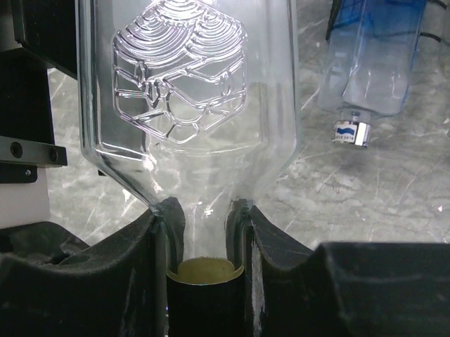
xyz of the blue bottle relative to the camera, in cm, axes x right, y down, z forward. (13.6, -11.6, 26.5)
